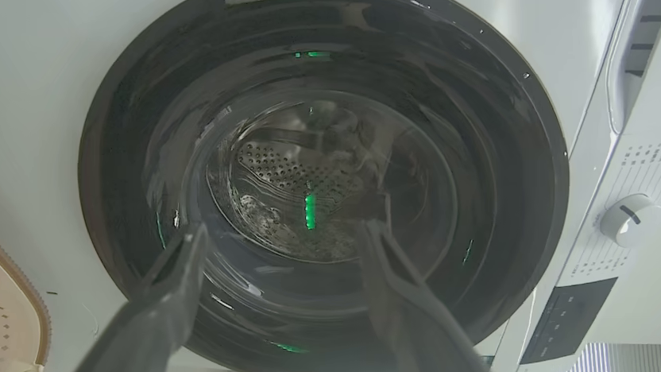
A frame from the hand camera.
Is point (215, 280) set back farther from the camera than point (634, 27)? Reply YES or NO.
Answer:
YES
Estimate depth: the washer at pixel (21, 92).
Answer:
15.3 inches
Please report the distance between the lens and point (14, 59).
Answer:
14.6 inches
